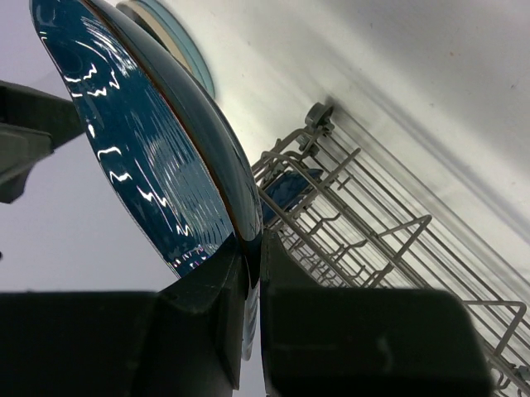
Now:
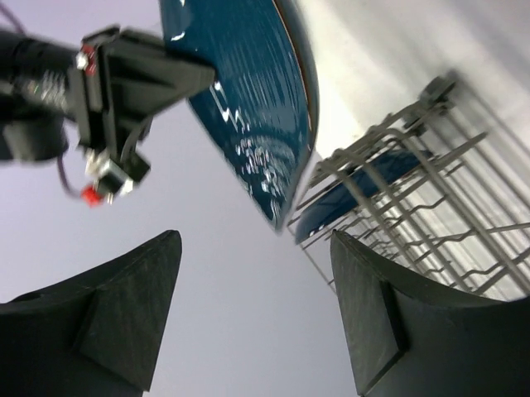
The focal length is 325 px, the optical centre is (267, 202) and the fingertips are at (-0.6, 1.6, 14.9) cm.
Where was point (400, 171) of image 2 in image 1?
[297, 190]
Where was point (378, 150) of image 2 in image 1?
[279, 171]
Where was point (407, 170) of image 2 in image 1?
[302, 189]
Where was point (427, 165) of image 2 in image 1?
[316, 183]
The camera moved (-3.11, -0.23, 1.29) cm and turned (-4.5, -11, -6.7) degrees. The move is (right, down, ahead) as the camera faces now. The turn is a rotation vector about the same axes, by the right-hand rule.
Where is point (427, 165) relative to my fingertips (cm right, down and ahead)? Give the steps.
Match in image 1: (316, 183)
Lens distortion: small
With the camera's turn undone = (316, 183) rotated by (4.5, 11, 6.7) degrees = (387, 166)
Parallax in x = 387 - 427 = -40 px
Pixels from centre = 387 - 267 = 120 px
Depth = (focal length * move right - pixels from centre * move ahead) / parallax = (325 * (-3.11) - 120 * 1.29) / (-40) = (-1010.75 - 154.8) / (-40) = -1165.55 / (-40) = 29.1 cm
Right of the camera: about 14.4 cm
Down from the camera: about -3.4 cm
Offset = (right, down, depth) - fingertips = (14.4, -3.4, 29.1) - (-0.6, 1.6, 14.9) = (15.0, -5.0, 14.2) cm
Between the fingers? no
